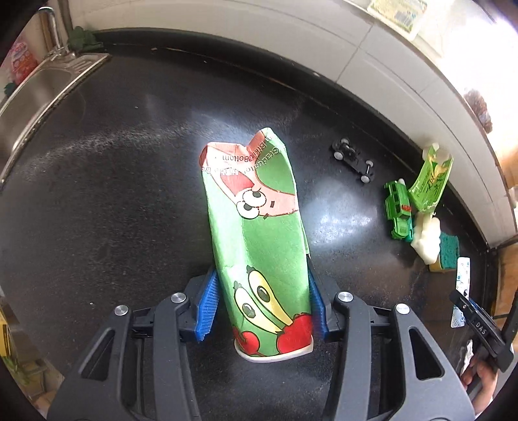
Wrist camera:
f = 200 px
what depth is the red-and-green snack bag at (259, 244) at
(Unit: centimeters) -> It's 10.3 centimeters away.
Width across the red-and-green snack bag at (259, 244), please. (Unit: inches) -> Roughly 1.9 inches.
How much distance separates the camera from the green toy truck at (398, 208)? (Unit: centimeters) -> It's about 22.2 centimeters away.
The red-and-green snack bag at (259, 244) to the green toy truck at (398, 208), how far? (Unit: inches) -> I'd say 8.8 inches.
